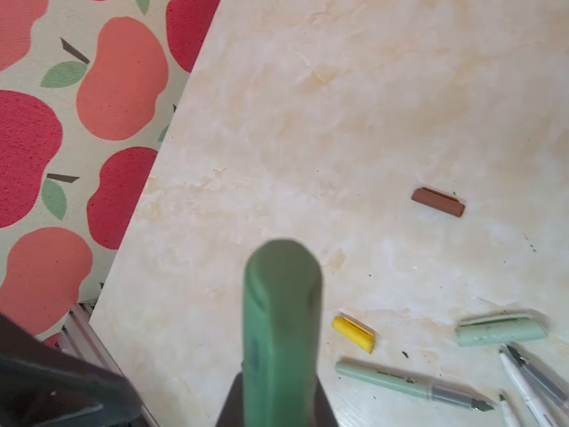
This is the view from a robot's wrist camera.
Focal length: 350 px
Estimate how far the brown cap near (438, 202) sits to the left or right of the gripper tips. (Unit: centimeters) 14.6 to the right
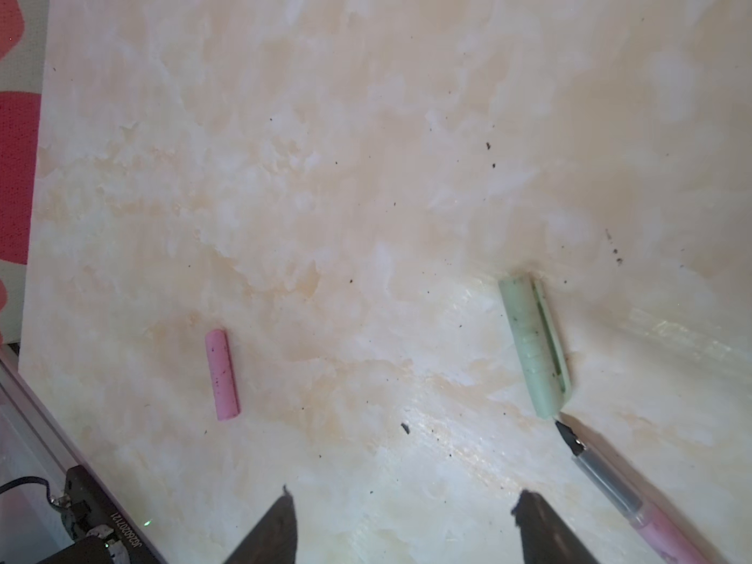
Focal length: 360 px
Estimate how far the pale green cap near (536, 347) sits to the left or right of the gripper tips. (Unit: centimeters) 5.6 to the right
